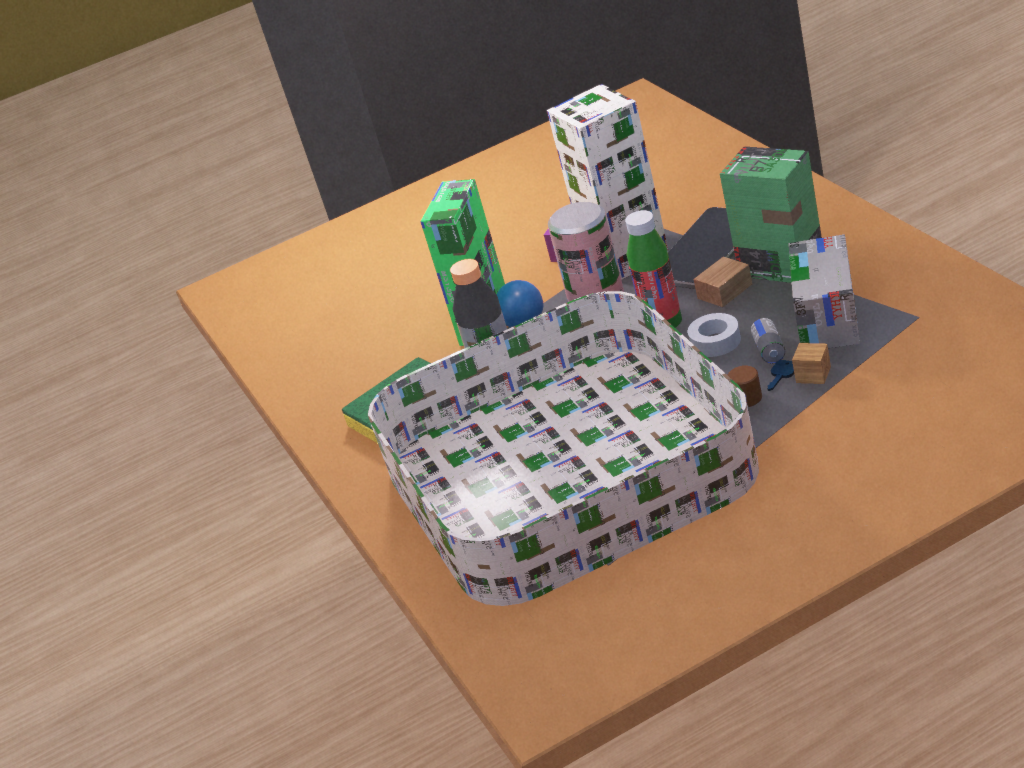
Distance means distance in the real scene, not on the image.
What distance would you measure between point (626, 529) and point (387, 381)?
417 millimetres

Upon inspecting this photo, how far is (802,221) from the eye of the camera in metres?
1.81

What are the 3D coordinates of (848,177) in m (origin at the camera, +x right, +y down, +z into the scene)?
(0.688, -0.422, 3.338)

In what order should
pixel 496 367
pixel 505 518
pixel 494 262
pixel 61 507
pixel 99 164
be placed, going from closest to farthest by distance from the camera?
pixel 505 518
pixel 496 367
pixel 494 262
pixel 61 507
pixel 99 164

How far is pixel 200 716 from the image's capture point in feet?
8.21

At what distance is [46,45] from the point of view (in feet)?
15.97

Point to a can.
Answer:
(584,250)

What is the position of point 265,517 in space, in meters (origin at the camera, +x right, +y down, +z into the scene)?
(-0.434, 0.235, 2.877)

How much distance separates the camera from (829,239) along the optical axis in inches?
69.77

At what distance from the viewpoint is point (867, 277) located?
5.952ft

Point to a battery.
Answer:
[768,340]

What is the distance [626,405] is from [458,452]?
0.18 metres

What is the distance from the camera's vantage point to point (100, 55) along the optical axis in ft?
16.22

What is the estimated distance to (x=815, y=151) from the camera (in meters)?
3.13

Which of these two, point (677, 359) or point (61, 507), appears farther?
point (61, 507)

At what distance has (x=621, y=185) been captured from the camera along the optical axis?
187.5 cm

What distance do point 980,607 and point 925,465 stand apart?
84.2cm

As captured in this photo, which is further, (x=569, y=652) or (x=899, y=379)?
(x=899, y=379)

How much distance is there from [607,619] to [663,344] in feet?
1.19
